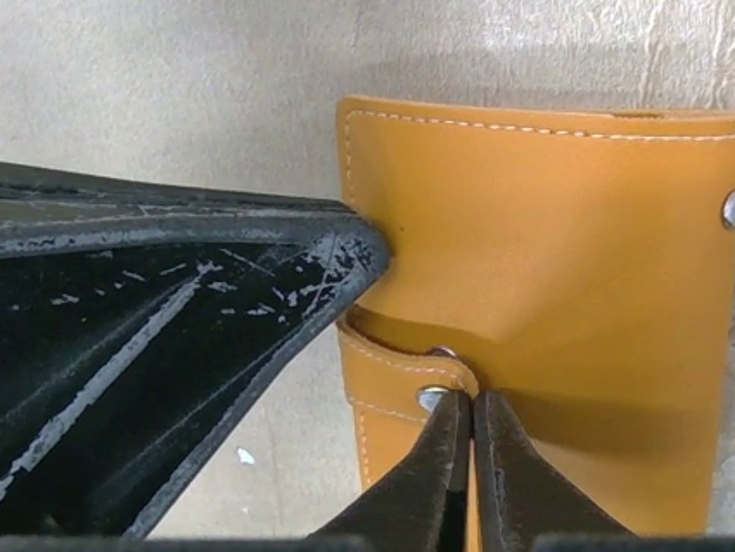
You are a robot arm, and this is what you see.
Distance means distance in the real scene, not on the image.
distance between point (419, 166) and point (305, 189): 41 millimetres
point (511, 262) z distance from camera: 136 millimetres
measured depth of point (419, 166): 140 millimetres
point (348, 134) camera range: 150 millimetres
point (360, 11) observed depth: 152 millimetres
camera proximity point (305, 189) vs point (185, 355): point (185, 355)
